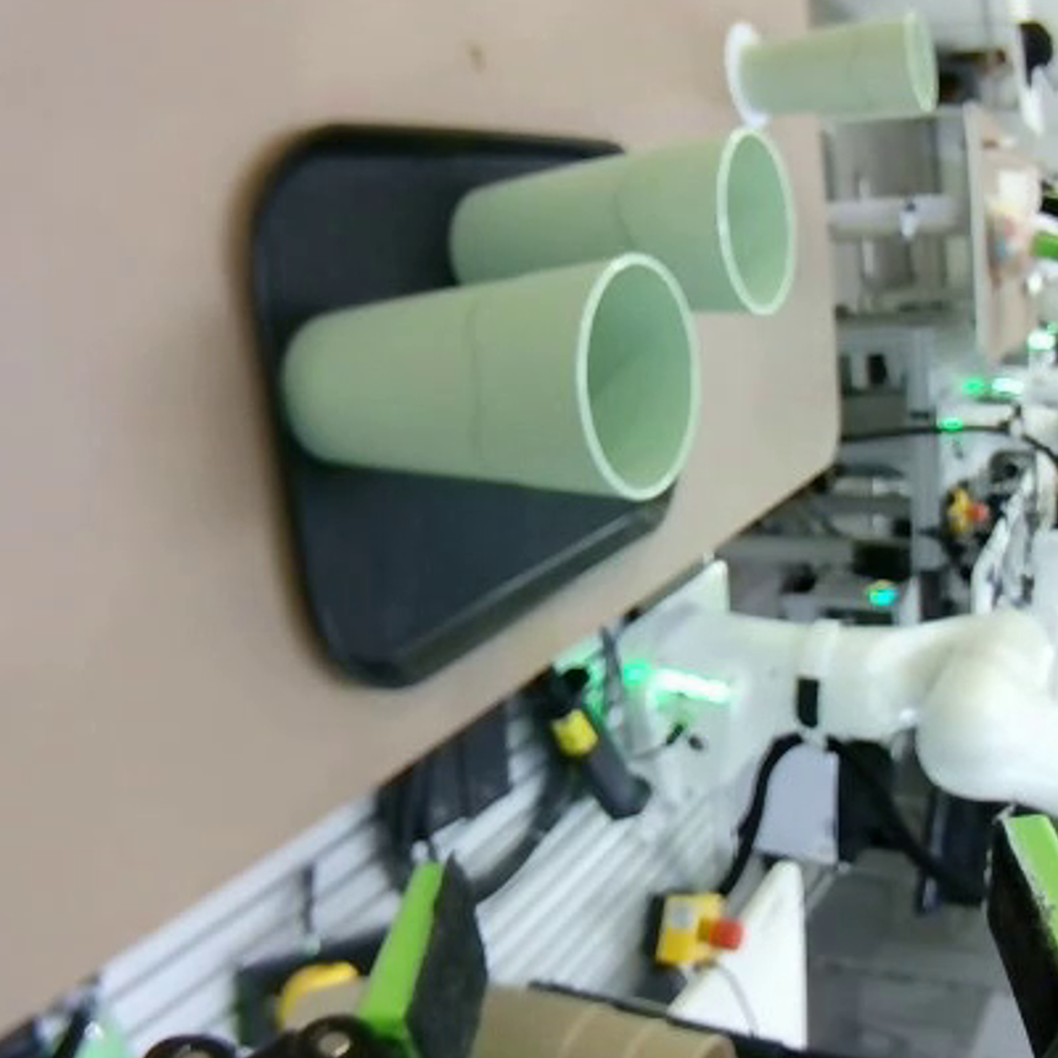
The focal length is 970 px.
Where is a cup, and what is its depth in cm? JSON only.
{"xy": [551, 382], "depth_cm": 30.7}
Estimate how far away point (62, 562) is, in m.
0.297
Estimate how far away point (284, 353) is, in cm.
38.2
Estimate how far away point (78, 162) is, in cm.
28.7
